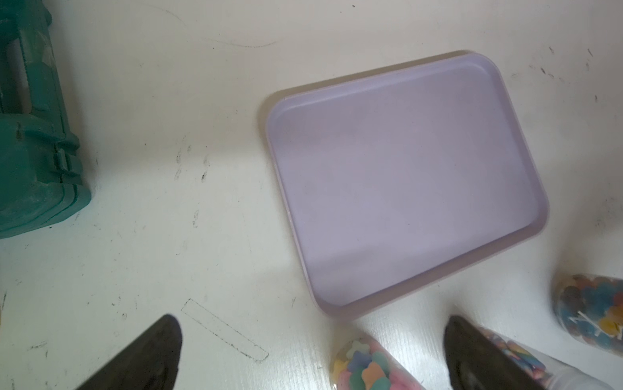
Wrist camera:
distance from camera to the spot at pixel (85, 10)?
Around 10.4 in.
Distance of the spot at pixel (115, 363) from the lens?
Around 2.9 in.
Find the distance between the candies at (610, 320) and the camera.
Around 10.5 in.
